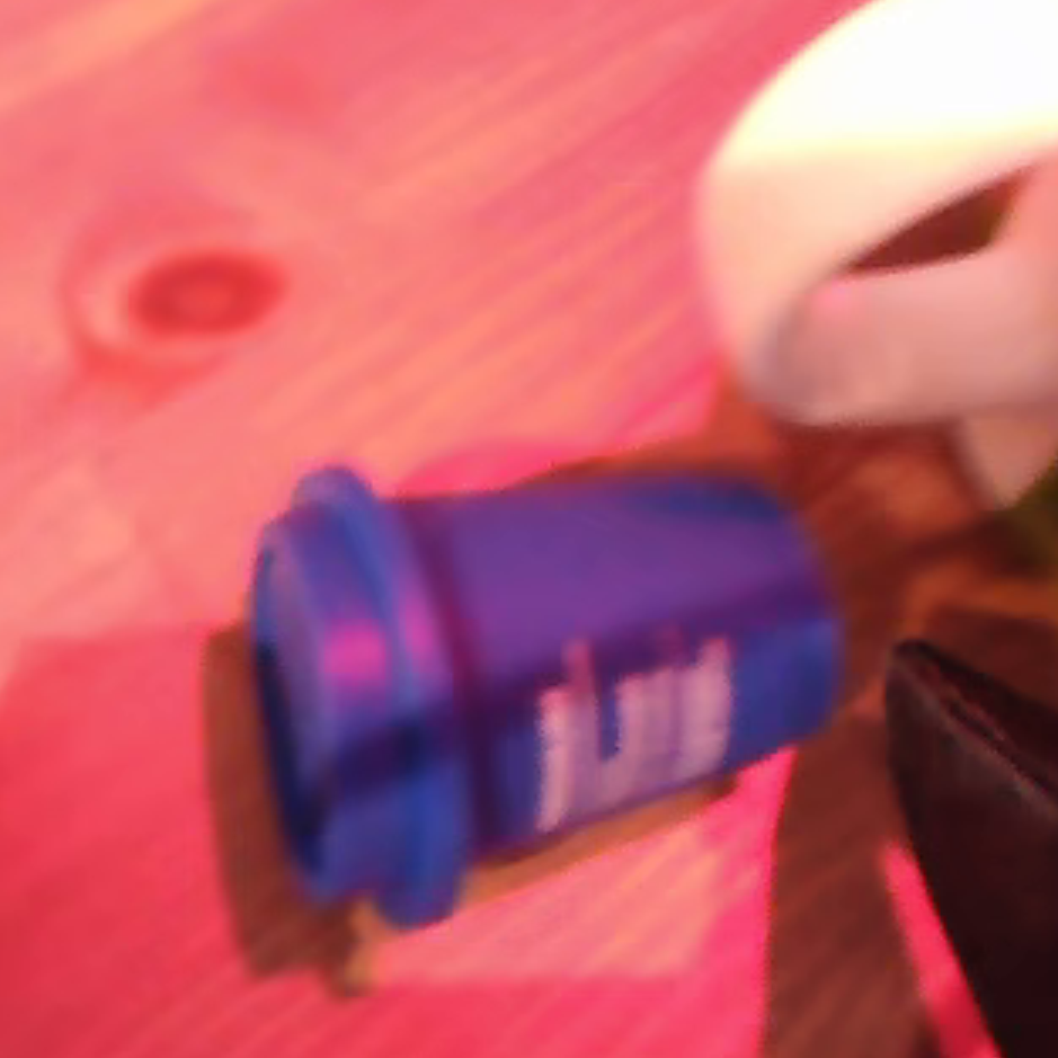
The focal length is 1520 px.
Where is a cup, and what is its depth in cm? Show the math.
Pixel: (505, 667)
Endpoints: (261, 699), (833, 699)
Size in the image = 833 - 261 = 572 px
Real size: about 4.6 cm
Distance = focal length * real size / size in the image = 1520 * 4.6 / 572 = 12.2 cm
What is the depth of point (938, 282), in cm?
13.2
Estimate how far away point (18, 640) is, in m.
0.144
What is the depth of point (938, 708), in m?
0.115
